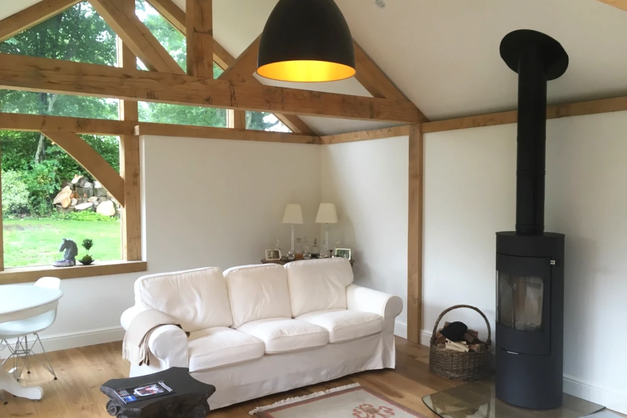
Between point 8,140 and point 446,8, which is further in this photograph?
point 8,140

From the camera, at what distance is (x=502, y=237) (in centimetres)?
351

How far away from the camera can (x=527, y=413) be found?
3.40 meters

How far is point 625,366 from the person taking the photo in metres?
3.40

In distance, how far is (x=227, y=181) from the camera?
218 inches

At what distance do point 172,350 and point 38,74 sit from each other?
1.90 metres

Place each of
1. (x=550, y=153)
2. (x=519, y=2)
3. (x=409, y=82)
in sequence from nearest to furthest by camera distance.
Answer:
(x=519, y=2), (x=550, y=153), (x=409, y=82)

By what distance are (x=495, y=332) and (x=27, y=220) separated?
4216 mm

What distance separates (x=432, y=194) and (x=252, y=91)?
6.60ft

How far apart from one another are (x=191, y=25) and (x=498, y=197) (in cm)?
277

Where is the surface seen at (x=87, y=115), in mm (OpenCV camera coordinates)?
(-2158, -896, 4801)

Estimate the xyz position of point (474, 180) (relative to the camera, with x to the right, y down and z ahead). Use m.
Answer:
(1.40, -0.25, 4.38)

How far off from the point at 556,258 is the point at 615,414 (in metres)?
1.13

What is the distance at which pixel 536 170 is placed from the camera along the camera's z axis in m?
3.40

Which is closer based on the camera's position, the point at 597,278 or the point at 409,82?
the point at 597,278

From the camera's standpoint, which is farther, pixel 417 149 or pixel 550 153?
pixel 417 149

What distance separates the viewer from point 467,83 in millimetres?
4090

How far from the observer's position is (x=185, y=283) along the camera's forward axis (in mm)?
3848

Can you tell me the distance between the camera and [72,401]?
11.6 feet

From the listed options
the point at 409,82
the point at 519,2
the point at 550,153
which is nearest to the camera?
the point at 519,2

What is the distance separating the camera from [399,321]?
5242mm

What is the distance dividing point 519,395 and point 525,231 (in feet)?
3.72

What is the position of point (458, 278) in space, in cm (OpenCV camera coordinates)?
(131, 63, 455)
